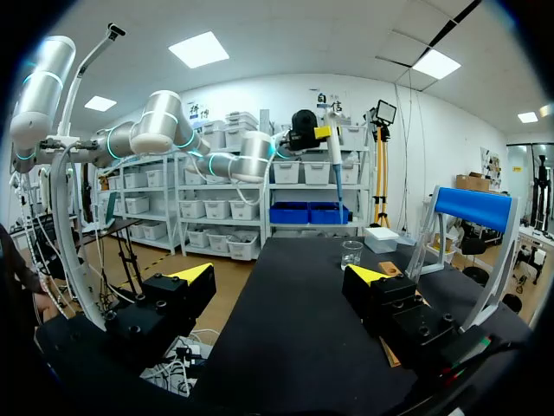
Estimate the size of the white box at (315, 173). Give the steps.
Physical span: about 24.1 cm
Endpoints: (305, 173), (328, 173)
Span in pixels = 328 - 305 = 23 px
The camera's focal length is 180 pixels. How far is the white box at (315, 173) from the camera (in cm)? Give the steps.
Distance from the camera = focal length * physical span / span in pixels = 180 * 24.1 / 23 = 188.6 cm
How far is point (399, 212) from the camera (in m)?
2.331
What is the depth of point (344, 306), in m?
0.347
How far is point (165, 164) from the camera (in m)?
2.031
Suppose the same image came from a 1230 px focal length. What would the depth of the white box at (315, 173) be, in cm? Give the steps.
Distance from the camera = focal length * physical span / span in pixels = 1230 * 24.1 / 23 = 1288.8 cm
